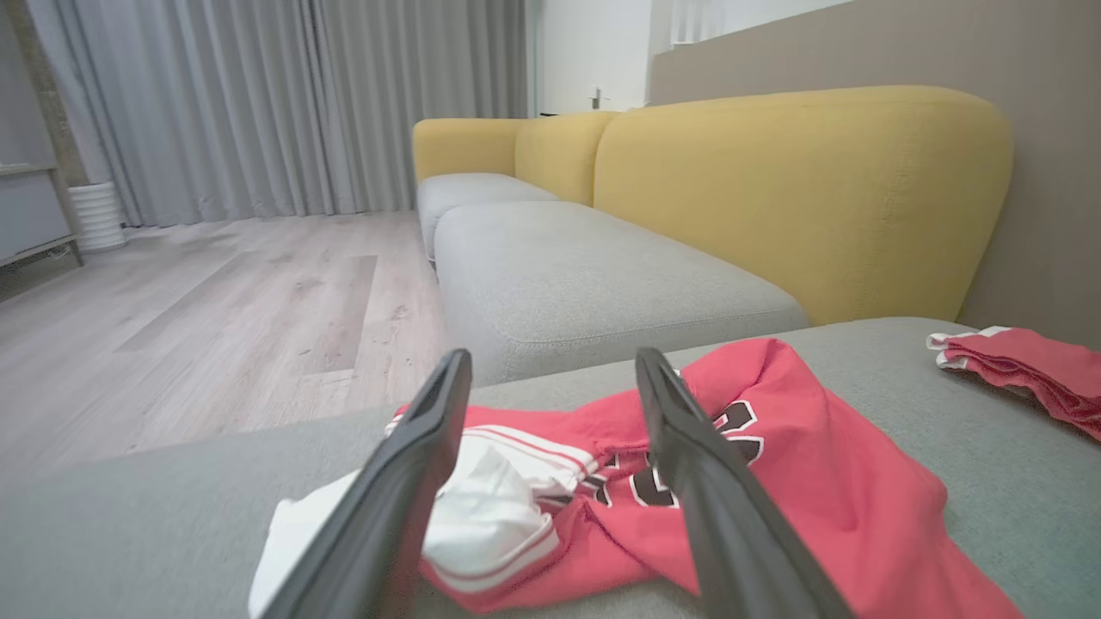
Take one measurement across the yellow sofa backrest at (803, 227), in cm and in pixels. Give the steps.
Physical span: about 42.7 cm
Edges: (799, 93), (807, 313)
Apparent span = sqrt((807 - 799)^2 + (313 - 93)^2) = 220 px
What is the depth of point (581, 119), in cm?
168.8
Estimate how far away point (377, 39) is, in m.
2.838
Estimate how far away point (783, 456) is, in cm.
25.1
